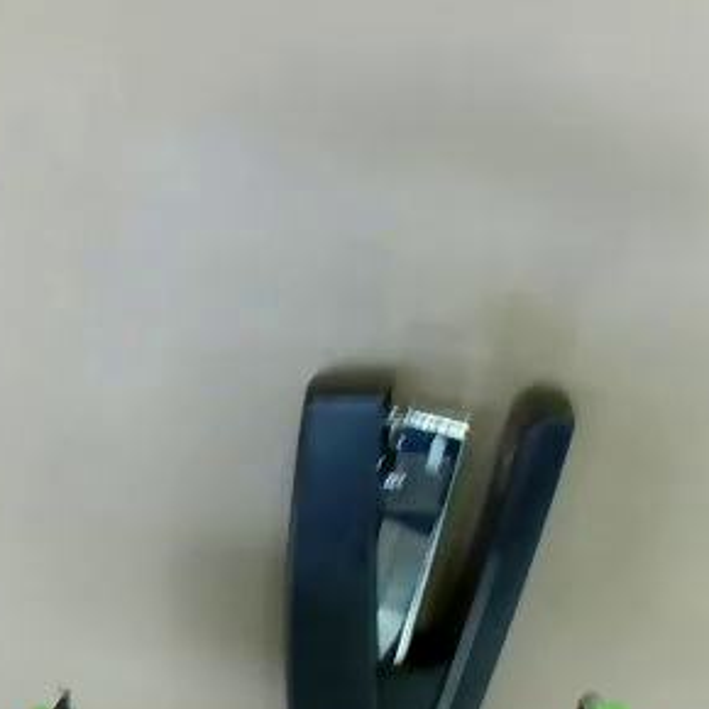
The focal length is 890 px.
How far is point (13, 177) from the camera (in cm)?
20.0
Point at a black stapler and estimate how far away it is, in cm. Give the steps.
Position in the image: (392, 658)
Endpoints: (289, 567), (504, 633)
Apparent size = √((504 - 289)² + (633 - 567)²) = 225 px
True size ≈ 5.0 cm
Distance = focal length · true size / apparent size = 890 · 5.0 / 225 = 19.8 cm
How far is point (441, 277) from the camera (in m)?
0.20
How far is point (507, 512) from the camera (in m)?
0.18
